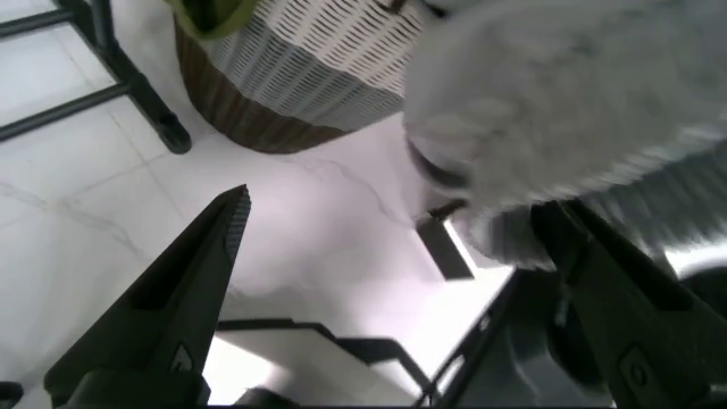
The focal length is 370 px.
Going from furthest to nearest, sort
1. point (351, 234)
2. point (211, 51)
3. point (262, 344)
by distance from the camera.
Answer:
point (351, 234) → point (211, 51) → point (262, 344)

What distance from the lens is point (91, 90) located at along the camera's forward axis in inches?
23.95

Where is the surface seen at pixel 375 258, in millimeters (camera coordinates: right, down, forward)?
(30, 120, 819)

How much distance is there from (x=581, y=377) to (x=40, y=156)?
75.3 centimetres

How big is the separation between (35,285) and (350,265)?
20.27 inches

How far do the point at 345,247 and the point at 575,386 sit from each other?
0.53m

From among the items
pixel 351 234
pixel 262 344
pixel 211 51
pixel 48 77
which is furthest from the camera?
pixel 351 234

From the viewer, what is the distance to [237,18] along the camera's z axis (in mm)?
355

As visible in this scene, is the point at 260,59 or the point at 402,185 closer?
the point at 260,59

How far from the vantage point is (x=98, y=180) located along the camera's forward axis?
58.6 centimetres

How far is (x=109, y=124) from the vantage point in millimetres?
612

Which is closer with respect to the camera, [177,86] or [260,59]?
[260,59]

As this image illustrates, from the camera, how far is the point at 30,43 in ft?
1.90

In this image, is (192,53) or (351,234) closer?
(192,53)

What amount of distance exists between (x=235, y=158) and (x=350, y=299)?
1.200ft

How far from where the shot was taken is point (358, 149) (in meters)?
0.86

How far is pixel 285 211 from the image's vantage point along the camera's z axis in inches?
29.04

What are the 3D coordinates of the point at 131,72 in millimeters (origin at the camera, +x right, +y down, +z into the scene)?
(-389, -223, 616)

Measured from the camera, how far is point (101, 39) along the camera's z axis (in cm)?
56.5

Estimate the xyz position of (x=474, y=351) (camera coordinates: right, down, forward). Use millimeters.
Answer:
(95, 125, 310)

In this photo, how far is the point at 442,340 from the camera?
33.80 inches

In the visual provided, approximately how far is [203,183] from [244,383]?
15.23 inches

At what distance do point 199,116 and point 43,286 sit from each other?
36.3cm
